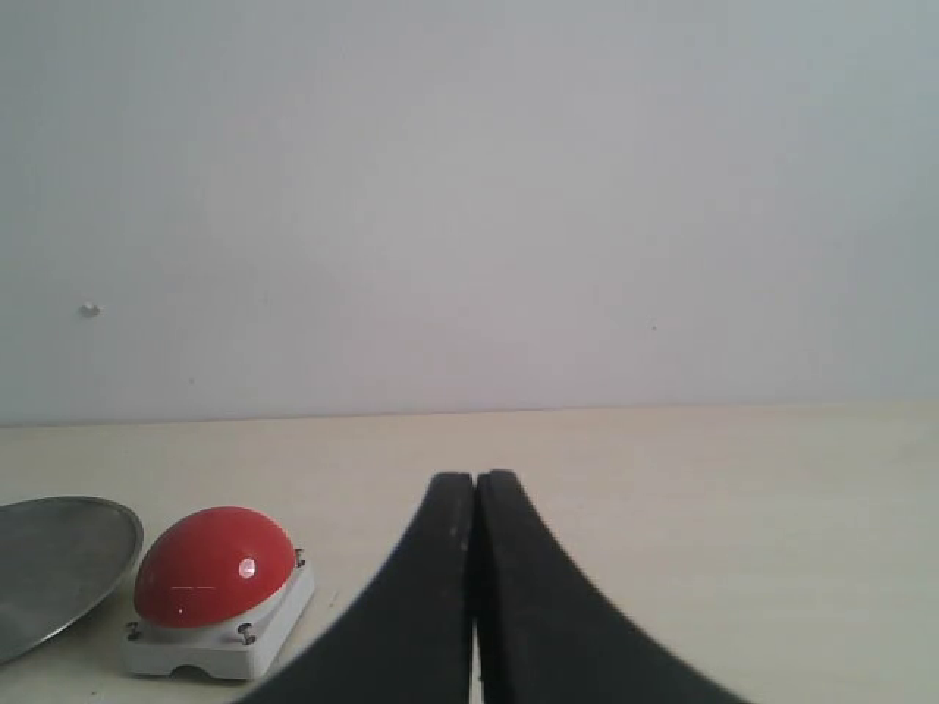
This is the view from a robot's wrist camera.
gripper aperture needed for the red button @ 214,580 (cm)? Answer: 9.5
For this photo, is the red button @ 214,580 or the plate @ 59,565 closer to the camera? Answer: red button
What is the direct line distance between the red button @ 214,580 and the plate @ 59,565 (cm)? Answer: 18.8
